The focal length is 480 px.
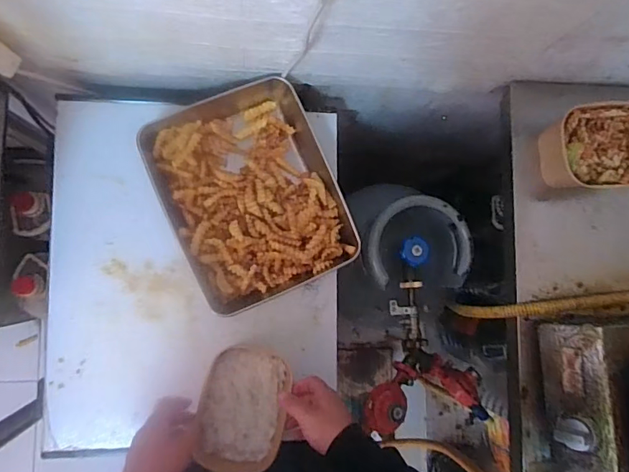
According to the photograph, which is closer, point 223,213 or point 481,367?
point 223,213

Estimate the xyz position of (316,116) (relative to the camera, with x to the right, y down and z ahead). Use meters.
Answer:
(0.003, -0.189, 0.767)

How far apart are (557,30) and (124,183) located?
0.629 m

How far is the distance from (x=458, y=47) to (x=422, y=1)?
12.4cm

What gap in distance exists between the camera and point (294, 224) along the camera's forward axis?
720mm

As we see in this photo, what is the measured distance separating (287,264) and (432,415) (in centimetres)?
78.4

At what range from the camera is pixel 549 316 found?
2.337 feet

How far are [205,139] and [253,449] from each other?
451 mm

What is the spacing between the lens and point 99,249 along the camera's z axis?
72.0 cm

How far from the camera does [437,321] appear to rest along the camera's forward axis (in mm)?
1325

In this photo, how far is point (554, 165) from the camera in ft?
2.341

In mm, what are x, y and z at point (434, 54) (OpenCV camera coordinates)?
(168, -253, 675)

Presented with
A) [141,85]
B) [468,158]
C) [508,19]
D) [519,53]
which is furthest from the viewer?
[468,158]

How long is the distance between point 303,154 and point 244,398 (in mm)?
372

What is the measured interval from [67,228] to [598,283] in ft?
2.646

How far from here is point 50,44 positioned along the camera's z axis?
2.110 ft

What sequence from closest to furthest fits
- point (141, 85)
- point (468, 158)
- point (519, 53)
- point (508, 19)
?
point (508, 19) → point (519, 53) → point (141, 85) → point (468, 158)

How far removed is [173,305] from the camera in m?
0.737

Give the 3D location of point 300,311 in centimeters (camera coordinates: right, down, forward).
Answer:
(-2.1, 11.8, 75.8)

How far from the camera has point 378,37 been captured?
24.93 inches

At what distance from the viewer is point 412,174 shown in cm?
118.9

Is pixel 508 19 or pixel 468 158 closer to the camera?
pixel 508 19

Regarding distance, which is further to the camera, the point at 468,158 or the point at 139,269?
the point at 468,158
